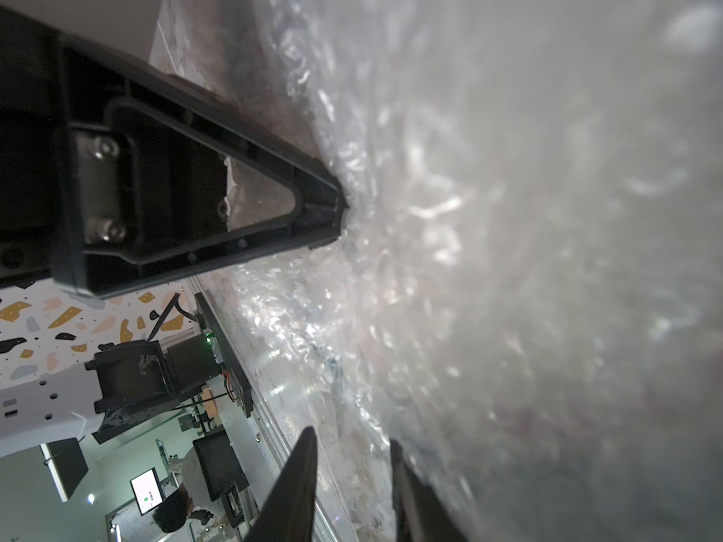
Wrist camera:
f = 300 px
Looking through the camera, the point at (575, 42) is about 4.2 centimeters away.
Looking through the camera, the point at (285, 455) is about 32.8 centimeters away.
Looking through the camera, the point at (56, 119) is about 7.6 centimeters away.
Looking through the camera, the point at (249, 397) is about 38.7 centimeters away.
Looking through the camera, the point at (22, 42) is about 6.7 centimeters away.
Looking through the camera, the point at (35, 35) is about 6.9 centimeters away.
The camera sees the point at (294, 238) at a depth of 8.3 centimeters.
